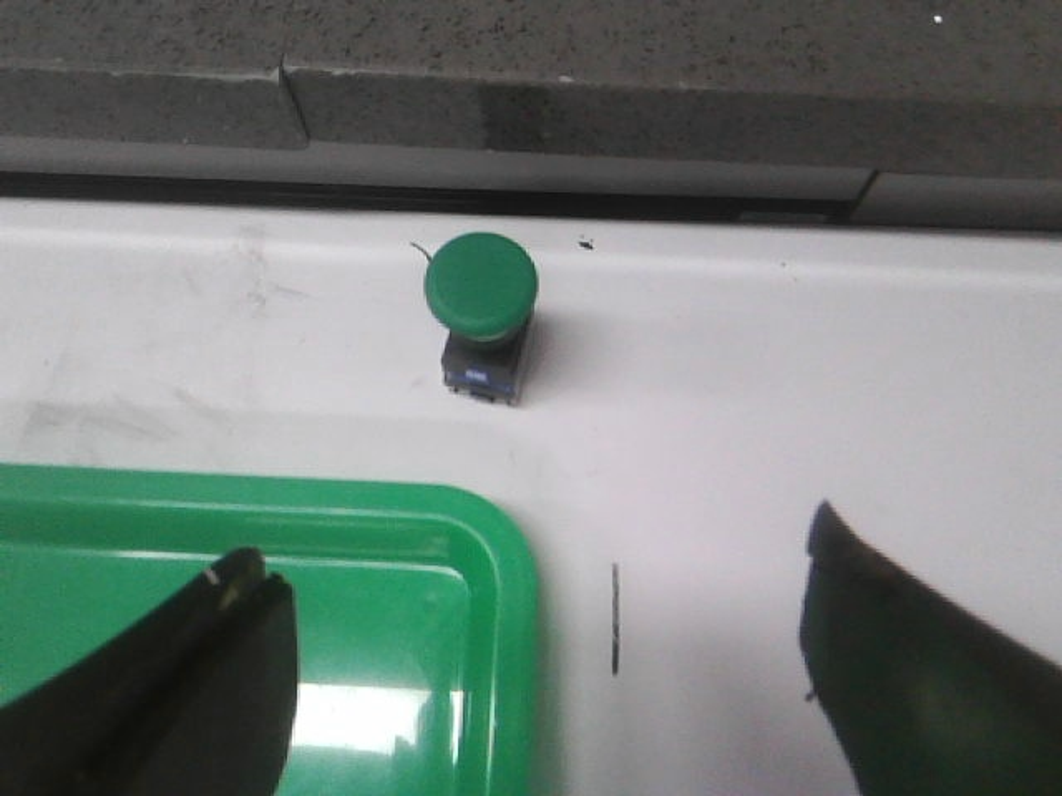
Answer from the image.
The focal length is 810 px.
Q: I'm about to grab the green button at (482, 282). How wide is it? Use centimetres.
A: 3.7 cm
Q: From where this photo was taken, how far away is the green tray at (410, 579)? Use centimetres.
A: 30.3 cm
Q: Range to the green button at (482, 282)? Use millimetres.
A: 269 mm
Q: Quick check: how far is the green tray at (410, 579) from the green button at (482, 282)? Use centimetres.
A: 11.5 cm
